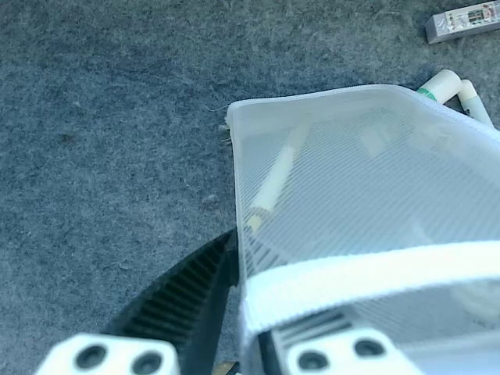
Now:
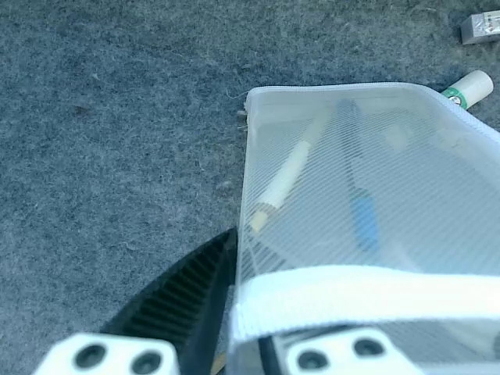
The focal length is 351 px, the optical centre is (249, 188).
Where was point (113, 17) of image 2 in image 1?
[90, 46]
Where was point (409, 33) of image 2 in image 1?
[376, 37]
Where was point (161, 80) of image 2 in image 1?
[141, 103]
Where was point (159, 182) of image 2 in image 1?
[147, 201]
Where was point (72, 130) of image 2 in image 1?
[59, 157]
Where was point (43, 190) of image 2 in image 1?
[35, 217]
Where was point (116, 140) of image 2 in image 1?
[101, 163]
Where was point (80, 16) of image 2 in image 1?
[58, 48]
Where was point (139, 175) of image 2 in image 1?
[126, 195]
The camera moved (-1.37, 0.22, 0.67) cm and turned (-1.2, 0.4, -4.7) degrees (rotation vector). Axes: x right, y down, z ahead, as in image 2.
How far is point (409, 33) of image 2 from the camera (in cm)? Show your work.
Match in image 1: (376, 37)
Lens distortion: small
With the camera's turn undone = (376, 37) rotated by (1.2, -0.4, 4.7) degrees = (387, 40)
Shift in x = 387 - 409 = -22 px
Pixels from centre = 387 - 249 = 138 px
Depth = (focal length * move right - pixels from centre * move ahead) / shift = (351 * (-1.37) - 138 * 0.67) / (-22) = (-480.87 - 92.46) / (-22) = -573.33 / (-22) = 26.1 cm
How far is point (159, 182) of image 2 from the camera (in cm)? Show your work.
Match in image 1: (147, 201)
Lens distortion: small
With the camera's turn undone = (147, 201) rotated by (1.2, -0.4, 4.7) degrees = (144, 185)
Shift in x = 144 - 159 = -15 px
Pixels from centre = 144 - 249 = -105 px
Depth = (focal length * move right - pixels from centre * move ahead) / shift = (351 * (-1.37) - (-105) * 0.67) / (-15) = (-480.87 - (-70.35)) / (-15) = -410.52 / (-15) = 27.4 cm
